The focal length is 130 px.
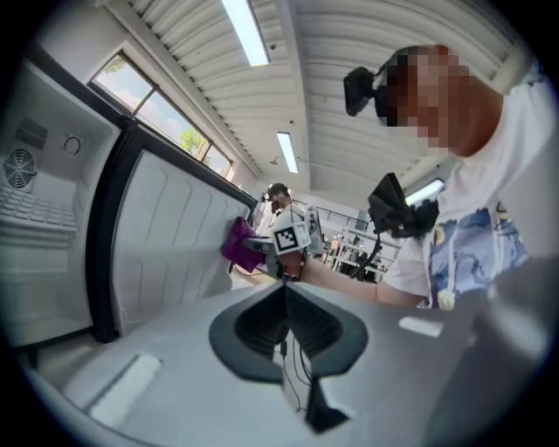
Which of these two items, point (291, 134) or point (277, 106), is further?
point (291, 134)

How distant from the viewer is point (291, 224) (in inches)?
12.54

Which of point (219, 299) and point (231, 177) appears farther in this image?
point (231, 177)

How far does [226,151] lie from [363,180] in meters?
3.256

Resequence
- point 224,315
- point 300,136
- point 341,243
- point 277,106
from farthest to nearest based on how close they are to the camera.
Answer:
point 341,243, point 300,136, point 277,106, point 224,315

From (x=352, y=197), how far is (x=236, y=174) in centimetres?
316.9

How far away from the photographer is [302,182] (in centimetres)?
351.7

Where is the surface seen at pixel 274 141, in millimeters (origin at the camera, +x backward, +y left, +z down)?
(-2471, 121, -1565)

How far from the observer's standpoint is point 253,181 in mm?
3976

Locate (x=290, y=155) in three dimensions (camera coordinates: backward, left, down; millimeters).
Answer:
(-2153, -169, -1085)

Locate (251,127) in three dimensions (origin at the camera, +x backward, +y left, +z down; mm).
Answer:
(-2225, 552, -1749)

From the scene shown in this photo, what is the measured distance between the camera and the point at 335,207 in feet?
11.915

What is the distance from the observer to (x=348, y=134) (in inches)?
64.36

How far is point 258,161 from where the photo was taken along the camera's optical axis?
3.573m

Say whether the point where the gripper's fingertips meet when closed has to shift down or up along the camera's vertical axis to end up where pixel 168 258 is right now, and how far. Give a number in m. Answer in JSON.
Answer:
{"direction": "down", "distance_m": 0.028}

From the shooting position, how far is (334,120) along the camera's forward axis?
58.26 inches

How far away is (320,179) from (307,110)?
209.5cm

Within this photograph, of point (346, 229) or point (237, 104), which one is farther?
point (346, 229)

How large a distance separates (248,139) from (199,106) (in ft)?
3.960

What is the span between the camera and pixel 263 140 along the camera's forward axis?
2517 mm

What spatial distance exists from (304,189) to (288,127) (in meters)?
1.878

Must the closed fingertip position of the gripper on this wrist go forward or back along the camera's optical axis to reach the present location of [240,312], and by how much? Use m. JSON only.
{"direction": "back", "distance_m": 0.047}

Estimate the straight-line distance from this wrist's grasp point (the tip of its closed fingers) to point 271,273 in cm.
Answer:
26.2

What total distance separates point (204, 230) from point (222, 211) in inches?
2.53

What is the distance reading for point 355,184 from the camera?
284.8cm

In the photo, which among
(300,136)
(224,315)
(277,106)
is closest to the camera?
(224,315)

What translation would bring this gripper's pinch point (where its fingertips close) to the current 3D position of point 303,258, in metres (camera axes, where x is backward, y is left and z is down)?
(-0.215, -0.050, 0.050)
